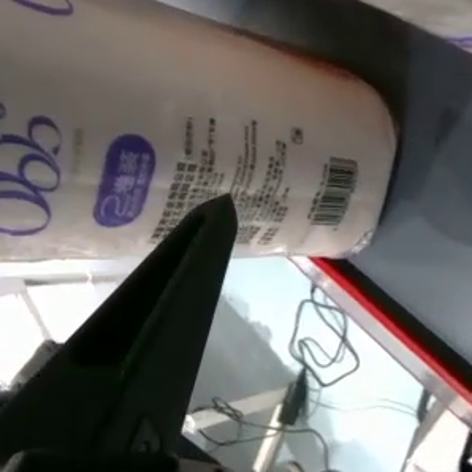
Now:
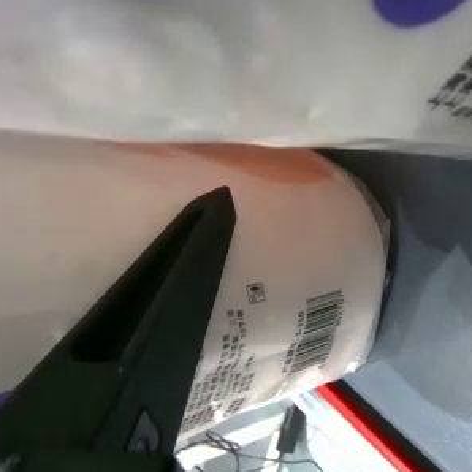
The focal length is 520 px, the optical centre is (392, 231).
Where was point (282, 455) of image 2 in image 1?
[284, 426]
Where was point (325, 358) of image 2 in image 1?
[339, 221]
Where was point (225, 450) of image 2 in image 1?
[229, 417]
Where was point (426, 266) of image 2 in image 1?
[424, 164]
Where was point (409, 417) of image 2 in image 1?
[404, 290]
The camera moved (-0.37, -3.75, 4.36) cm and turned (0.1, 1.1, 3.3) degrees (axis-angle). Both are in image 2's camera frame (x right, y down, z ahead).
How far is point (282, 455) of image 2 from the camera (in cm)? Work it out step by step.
Same point in image 1: (284, 426)
Lens distortion: small
With the camera's turn undone = (284, 426) rotated by (-0.1, -1.1, -3.3) degrees = (285, 434)
Shift in y = 434 - 455 = -21 px
Pixels from centre = 434 - 231 = 203 px
Depth = (focal length * move down - pixels from centre * move ahead) / shift = (520 * (-3.75) - 203 * 4.36) / (-21) = (-1950 - 885.08) / (-21) = -2835.08 / (-21) = 135.0 cm
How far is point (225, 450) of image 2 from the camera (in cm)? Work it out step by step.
Same point in image 1: (229, 417)
Lens distortion: small
With the camera's turn undone = (229, 417) rotated by (-0.1, -1.1, -3.3) degrees = (229, 429)
Shift in y = 429 - 450 = -21 px
Pixels from centre = 429 - 231 = 198 px
Depth = (focal length * move down - pixels from centre * move ahead) / shift = (520 * (-3.75) - 198 * 4.36) / (-21) = (-1950 - 863.28) / (-21) = -2813.28 / (-21) = 134.0 cm
